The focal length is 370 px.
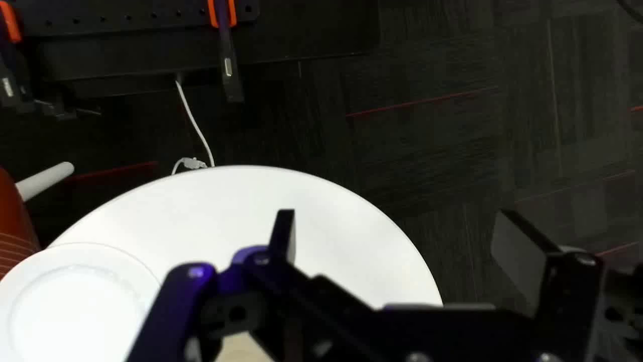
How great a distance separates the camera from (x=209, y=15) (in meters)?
0.406

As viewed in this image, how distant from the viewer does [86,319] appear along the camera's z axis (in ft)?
1.401

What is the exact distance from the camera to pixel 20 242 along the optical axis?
67.2cm

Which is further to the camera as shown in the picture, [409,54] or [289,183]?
[409,54]

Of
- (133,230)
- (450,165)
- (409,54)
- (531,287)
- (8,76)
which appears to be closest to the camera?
(531,287)

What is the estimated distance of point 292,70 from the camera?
3.817 feet

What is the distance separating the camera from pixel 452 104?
131.9 centimetres

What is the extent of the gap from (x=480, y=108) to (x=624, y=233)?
0.909m

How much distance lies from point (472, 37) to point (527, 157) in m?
0.504

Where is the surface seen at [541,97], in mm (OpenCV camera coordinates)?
(824, -324, 1404)

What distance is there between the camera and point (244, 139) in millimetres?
1165

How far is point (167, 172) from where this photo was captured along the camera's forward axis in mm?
1132

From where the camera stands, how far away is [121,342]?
1.441 feet

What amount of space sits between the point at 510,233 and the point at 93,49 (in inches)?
17.06

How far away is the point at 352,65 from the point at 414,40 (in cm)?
23.6

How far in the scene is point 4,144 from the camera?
102.4 cm

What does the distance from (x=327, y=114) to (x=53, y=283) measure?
3.030ft

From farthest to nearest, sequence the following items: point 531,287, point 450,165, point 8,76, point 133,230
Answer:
point 450,165 → point 133,230 → point 8,76 → point 531,287

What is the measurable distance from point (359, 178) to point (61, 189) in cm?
90.8

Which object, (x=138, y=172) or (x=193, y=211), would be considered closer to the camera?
(x=193, y=211)

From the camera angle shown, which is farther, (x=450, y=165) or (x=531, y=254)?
(x=450, y=165)

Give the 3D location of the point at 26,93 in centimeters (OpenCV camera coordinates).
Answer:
(-29.7, -8.9, 36.8)

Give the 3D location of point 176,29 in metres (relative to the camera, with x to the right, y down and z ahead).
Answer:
(-0.164, -0.168, 0.407)
